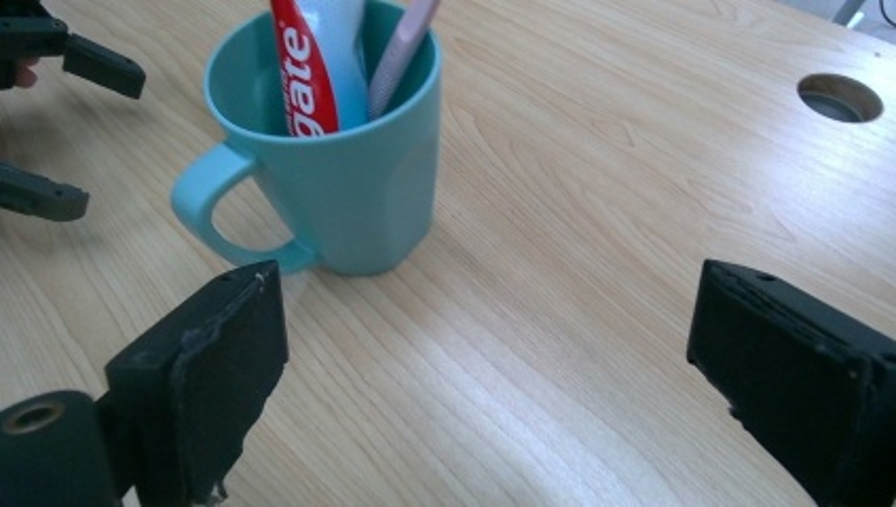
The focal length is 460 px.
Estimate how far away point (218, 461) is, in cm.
6.9
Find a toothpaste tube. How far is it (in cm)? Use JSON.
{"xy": [315, 24], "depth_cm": 16.2}
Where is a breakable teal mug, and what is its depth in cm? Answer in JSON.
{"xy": [347, 182], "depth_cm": 16.6}
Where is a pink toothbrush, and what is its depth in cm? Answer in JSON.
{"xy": [415, 22], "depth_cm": 17.2}
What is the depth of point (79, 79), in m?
0.326
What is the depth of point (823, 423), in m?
0.065
